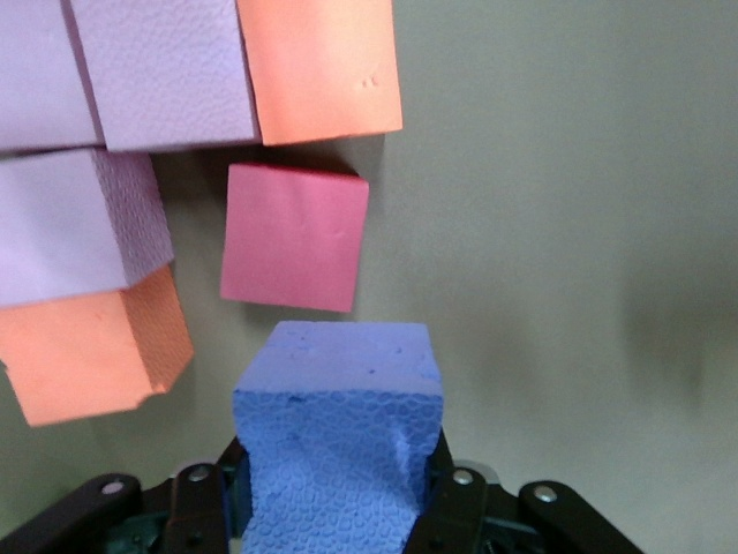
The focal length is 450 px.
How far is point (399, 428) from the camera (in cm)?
12.3
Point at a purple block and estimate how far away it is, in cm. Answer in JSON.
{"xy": [165, 60], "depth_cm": 17.0}
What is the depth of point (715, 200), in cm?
26.9
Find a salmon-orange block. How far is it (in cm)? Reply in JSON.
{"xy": [90, 354], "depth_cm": 20.4}
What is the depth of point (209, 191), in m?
0.24
